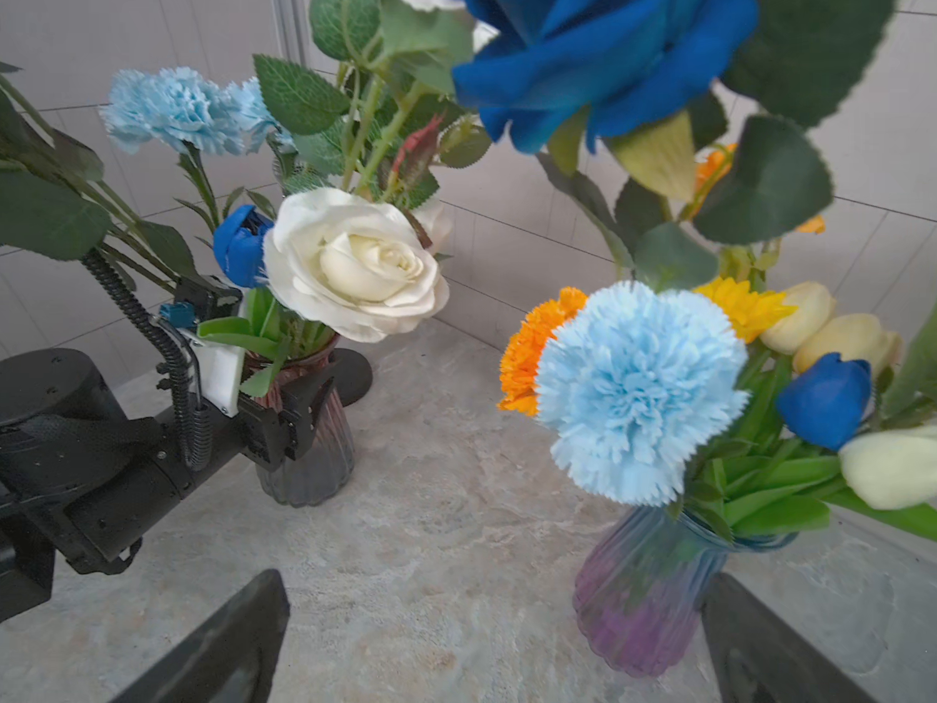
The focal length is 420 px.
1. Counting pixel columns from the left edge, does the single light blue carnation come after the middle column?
yes
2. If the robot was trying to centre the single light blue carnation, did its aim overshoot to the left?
yes
